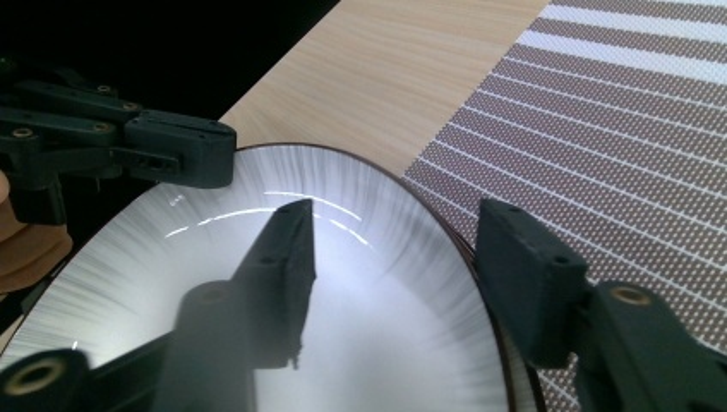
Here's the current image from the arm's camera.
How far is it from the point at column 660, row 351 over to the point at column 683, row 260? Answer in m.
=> about 0.100 meters
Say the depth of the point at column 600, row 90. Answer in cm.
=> about 17.2 centimeters
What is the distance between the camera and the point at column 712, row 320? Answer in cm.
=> about 11.5 centimeters
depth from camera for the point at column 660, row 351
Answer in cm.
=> about 5.2 centimeters
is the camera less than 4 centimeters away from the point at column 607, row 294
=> no
